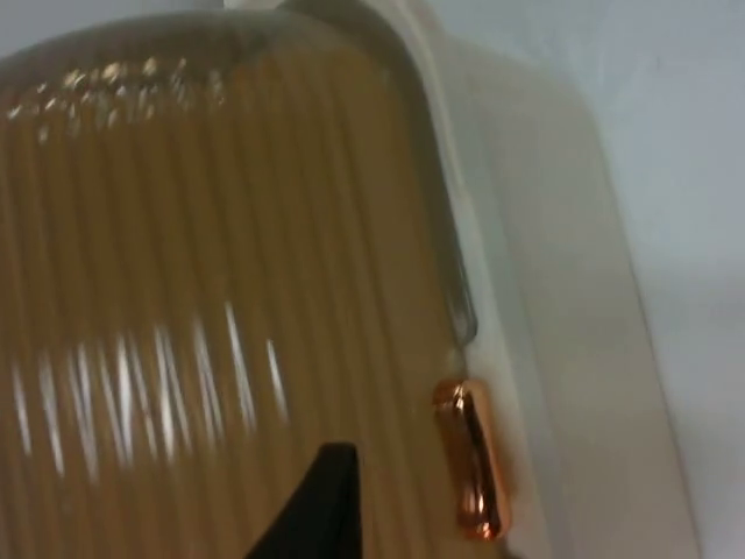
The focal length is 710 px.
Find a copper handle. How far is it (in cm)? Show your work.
Location: (472, 460)
Opposite edges: (449, 464), (497, 454)
Size in pixels = √((497 - 449)² + (464 - 454)²) = 49 px
True size ≈ 1.4 cm
Distance = focal length × true size / size in pixels = 710 × 1.4 / 49 = 20.3 cm
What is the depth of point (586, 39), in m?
0.309
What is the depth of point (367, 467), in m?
0.198
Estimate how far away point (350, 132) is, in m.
0.218
